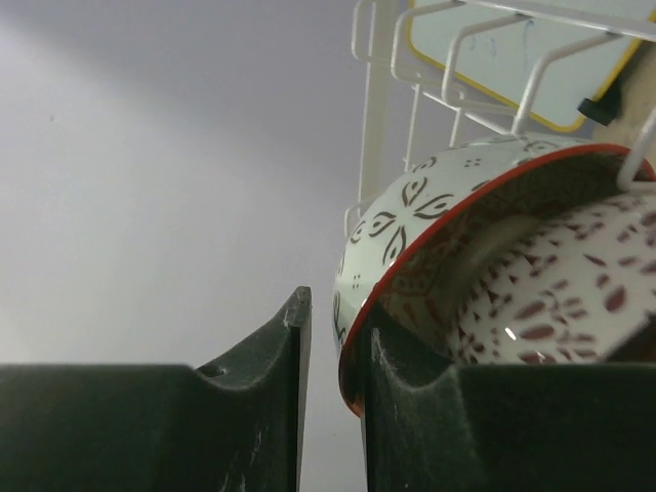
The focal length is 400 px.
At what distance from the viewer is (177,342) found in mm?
592

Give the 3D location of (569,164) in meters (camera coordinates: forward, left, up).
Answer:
(0.105, -0.062, 0.023)

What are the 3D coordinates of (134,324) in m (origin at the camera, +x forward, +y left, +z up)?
(0.600, 0.300, -0.110)

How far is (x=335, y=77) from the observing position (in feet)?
1.616

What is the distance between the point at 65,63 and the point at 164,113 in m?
0.164

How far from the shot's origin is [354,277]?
11.8 centimetres

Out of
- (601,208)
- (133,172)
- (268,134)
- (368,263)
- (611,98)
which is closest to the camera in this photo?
(601,208)

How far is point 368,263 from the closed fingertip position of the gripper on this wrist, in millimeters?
39

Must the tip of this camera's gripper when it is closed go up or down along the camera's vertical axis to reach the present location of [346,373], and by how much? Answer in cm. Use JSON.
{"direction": "down", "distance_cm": 2.0}

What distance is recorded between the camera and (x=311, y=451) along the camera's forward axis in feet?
1.906

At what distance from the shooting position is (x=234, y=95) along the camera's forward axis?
520mm

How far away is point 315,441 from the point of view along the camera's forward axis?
22.71 inches

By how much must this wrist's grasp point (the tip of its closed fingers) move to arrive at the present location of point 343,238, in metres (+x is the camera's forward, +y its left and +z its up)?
(0.372, -0.013, 0.033)

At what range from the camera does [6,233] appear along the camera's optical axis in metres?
0.617

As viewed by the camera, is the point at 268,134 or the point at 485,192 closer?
the point at 485,192

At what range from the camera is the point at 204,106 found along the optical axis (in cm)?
52.9

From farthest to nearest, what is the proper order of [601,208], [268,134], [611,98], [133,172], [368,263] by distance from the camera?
[133,172]
[268,134]
[611,98]
[368,263]
[601,208]

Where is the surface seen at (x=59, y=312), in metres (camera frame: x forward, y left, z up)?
(0.622, 0.430, -0.095)

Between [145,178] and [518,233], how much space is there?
0.562 metres

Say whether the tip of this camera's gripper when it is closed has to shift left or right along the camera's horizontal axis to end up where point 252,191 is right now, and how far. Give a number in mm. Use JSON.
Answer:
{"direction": "left", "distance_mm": 108}

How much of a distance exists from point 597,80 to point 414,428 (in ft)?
1.330

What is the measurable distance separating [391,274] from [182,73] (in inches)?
20.95

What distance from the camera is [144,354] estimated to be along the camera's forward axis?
605 millimetres

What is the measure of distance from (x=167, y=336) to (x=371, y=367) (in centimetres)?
57.7

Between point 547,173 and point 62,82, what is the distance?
26.24 inches

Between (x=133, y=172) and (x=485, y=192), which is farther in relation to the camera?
(x=133, y=172)
